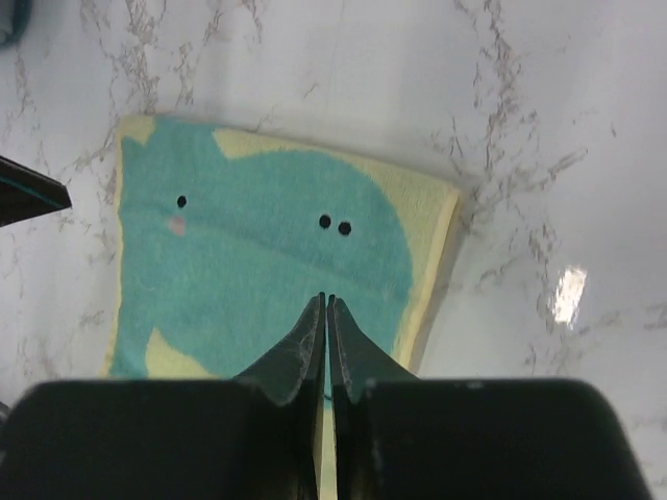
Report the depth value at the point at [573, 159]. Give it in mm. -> about 195 millimetres
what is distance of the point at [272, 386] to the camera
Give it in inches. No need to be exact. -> about 3 inches
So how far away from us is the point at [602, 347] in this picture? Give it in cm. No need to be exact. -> about 20 centimetres
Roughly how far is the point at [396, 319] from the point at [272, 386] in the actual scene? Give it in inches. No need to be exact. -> about 7 inches
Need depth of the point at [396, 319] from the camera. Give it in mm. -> about 232 millimetres
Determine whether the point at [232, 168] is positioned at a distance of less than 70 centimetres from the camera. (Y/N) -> Y
